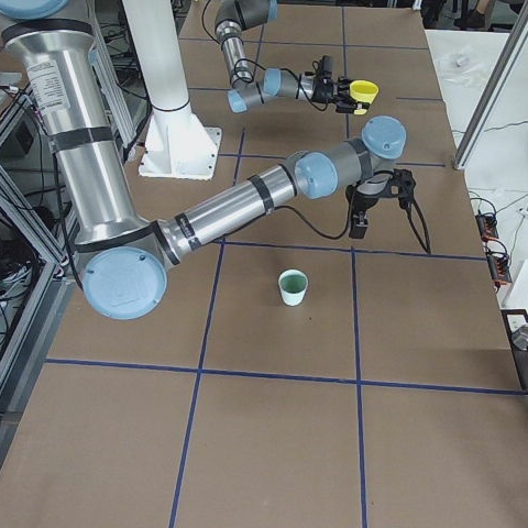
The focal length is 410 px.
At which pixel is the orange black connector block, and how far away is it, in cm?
(497, 255), 129.5 cm
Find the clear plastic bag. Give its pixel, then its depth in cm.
(458, 65), 196.0 cm
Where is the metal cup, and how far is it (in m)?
(525, 333), 1.098 m
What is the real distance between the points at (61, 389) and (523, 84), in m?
2.266
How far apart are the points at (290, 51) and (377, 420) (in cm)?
165.4
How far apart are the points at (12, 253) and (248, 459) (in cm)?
177.3
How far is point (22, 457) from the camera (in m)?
0.911
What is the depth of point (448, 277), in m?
1.184
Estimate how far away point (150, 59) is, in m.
1.141
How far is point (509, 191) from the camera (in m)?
1.515
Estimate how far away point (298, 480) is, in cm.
88.5
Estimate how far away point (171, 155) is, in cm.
138.3
